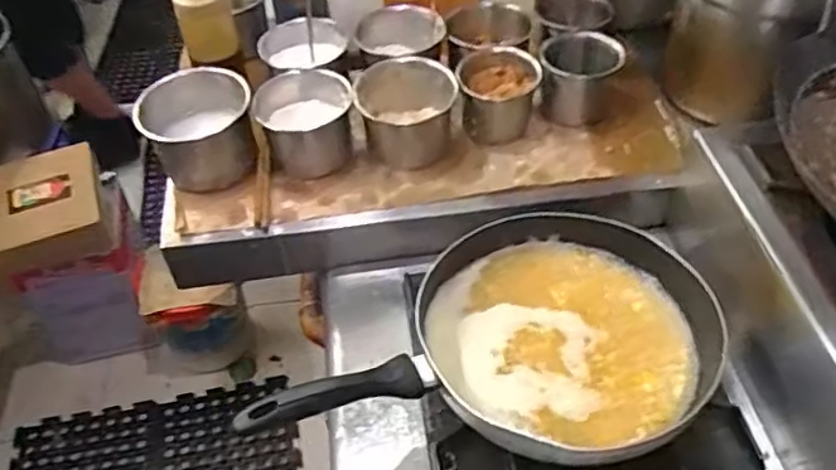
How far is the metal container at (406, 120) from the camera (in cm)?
89.9
